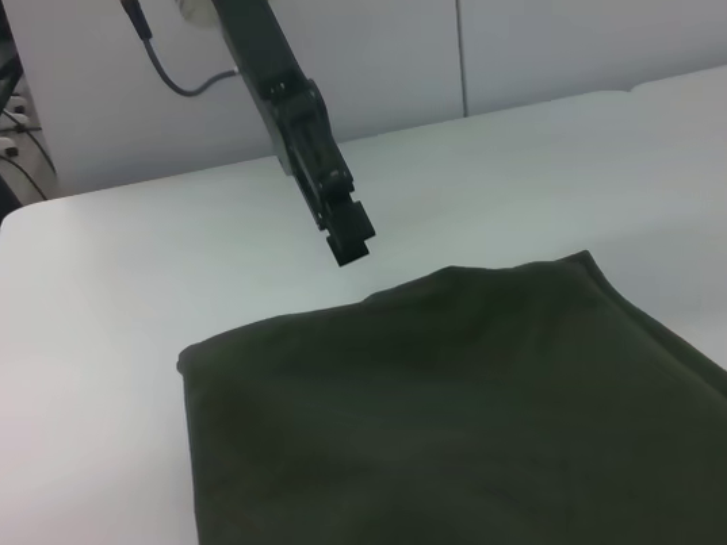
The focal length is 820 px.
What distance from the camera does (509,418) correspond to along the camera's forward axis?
1.213 feet

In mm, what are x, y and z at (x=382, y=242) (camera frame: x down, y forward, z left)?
(-21, 570, -13)

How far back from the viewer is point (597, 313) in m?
0.430

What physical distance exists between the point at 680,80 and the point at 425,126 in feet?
0.881

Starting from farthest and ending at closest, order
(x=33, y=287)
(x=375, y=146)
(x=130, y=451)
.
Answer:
(x=375, y=146) → (x=33, y=287) → (x=130, y=451)

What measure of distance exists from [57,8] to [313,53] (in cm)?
22.4

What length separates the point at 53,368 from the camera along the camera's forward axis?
47.6 centimetres

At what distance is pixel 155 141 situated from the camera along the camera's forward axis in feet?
2.542

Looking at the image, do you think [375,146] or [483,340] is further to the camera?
[375,146]

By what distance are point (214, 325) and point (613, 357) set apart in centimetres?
23.4

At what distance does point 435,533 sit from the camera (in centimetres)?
31.5

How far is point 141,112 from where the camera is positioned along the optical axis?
0.760 metres

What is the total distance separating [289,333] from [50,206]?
363mm

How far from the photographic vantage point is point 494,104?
839 millimetres

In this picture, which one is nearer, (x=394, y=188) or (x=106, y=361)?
(x=106, y=361)

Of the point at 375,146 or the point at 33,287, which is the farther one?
the point at 375,146

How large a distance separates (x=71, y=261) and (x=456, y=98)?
413 mm

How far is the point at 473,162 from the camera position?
69.3 centimetres

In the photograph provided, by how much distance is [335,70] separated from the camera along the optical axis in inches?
31.05

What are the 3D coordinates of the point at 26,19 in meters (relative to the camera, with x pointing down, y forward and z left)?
(-0.214, 0.703, 0.285)

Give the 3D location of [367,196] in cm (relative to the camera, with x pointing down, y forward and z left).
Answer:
(-6.1, 65.4, -0.3)

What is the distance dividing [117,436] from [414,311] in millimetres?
168

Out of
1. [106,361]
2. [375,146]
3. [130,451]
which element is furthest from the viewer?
[375,146]
